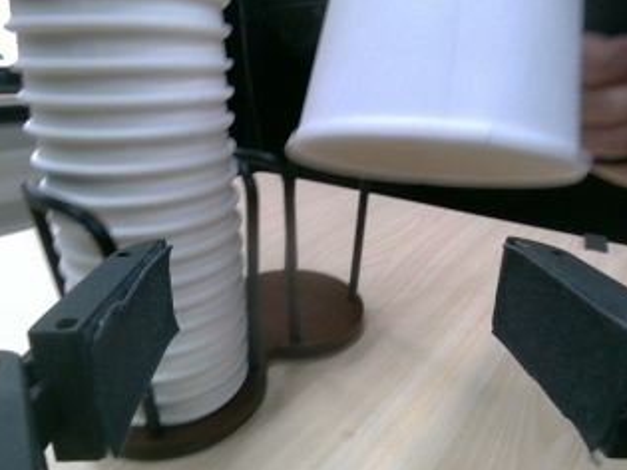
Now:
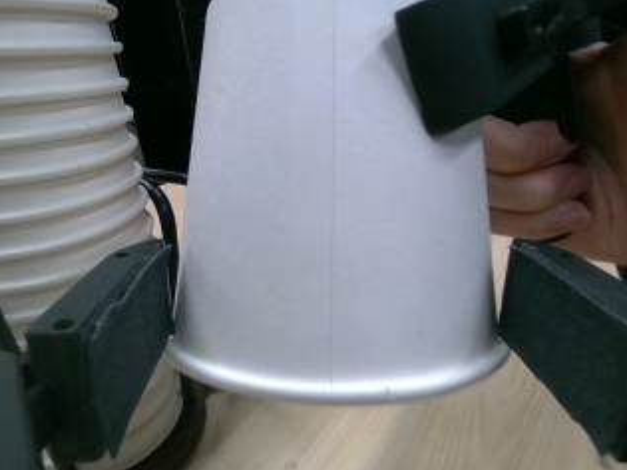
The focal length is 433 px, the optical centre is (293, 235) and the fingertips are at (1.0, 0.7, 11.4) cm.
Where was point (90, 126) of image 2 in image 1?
[202, 96]
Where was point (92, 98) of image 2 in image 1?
[205, 73]
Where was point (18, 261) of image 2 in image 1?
[136, 210]
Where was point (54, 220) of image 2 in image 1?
[166, 176]
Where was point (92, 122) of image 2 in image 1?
[204, 93]
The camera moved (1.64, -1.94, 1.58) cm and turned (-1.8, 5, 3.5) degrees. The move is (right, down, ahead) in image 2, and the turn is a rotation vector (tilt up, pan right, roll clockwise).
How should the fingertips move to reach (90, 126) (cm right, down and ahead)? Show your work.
Same point in image 1: (202, 96)
Lens distortion: small
Corrected for the turn = (202, 96) rotated by (1.8, -5, -3.5) degrees = (151, 85)
Shift in x = 151 - 90 = 61 px
Pixels from centre = 151 - 293 = -142 px
Depth = (focal length · move right - pixels from centre · move ahead) / shift = (433 · 1.64 - (-142) · 1.58) / 61 = (710.12 - (-224.36)) / 61 = 934.48 / 61 = 15.3 cm
Right of the camera = (x - centre x) · depth / focal length = (90 - 293) · 15.3 / 433 = -7.2 cm
Down from the camera = (y - centre y) · depth / focal length = (126 - 235) · 15.3 / 433 = -3.9 cm
From the fingertips = (right, down, depth) - fingertips = (-7.2, -3.9, 15.3) - (1.0, 0.7, 11.4) = (-8.2, -4.6, 3.9) cm
Would the fingertips close on that exact spot? no
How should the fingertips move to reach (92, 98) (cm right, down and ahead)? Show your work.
Same point in image 1: (205, 73)
Lens distortion: small
Corrected for the turn = (205, 73) rotated by (1.8, -5, -3.5) degrees = (153, 60)
Shift in x = 153 - 92 = 61 px
Pixels from centre = 153 - 293 = -140 px
Depth = (focal length · move right - pixels from centre · move ahead) / shift = (433 · 1.64 - (-140) · 1.58) / 61 = (710.12 - (-221.2)) / 61 = 931.32 / 61 = 15.3 cm
Right of the camera = (x - centre x) · depth / focal length = (92 - 293) · 15.3 / 433 = -7.1 cm
Down from the camera = (y - centre y) · depth / focal length = (98 - 235) · 15.3 / 433 = -4.8 cm
From the fingertips = (right, down, depth) - fingertips = (-7.1, -4.8, 15.3) - (1.0, 0.7, 11.4) = (-8.1, -5.5, 3.9) cm
Would the fingertips close on that exact spot? no
